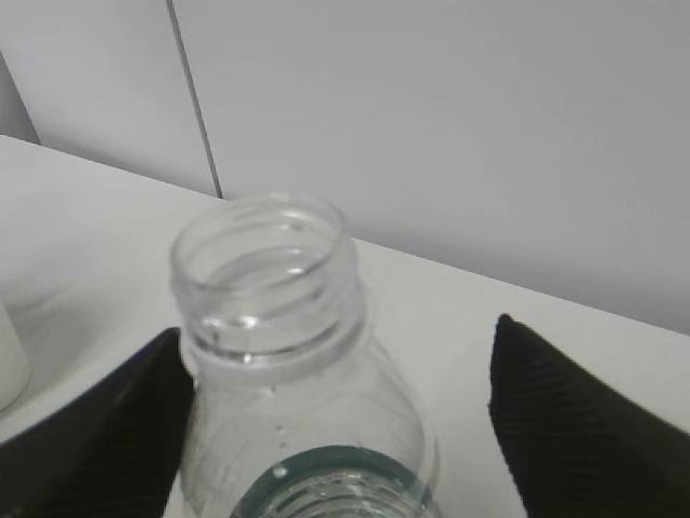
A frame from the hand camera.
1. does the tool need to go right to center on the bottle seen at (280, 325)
no
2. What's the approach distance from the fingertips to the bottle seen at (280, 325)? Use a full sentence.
The along-axis distance from the fingertips to the bottle seen at (280, 325) works out to 17.6 cm.
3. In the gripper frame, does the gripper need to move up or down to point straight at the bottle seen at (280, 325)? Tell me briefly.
It's down in the gripper's frame.
